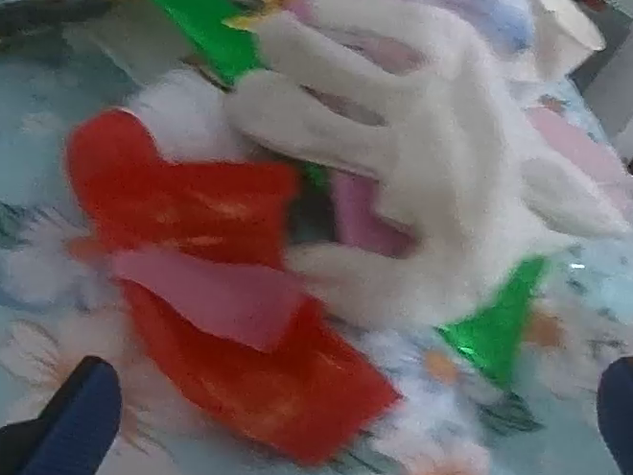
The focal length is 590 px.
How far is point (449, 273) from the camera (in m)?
0.208
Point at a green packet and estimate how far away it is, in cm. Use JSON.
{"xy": [209, 11], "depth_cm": 21.0}
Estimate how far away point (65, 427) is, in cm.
8.3
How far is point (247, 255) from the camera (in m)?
0.194
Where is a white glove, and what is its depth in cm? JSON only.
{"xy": [410, 135], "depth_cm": 21.0}
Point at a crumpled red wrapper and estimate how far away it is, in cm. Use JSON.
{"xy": [209, 231], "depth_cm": 18.9}
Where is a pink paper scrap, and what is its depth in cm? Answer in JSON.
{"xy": [219, 303], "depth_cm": 17.8}
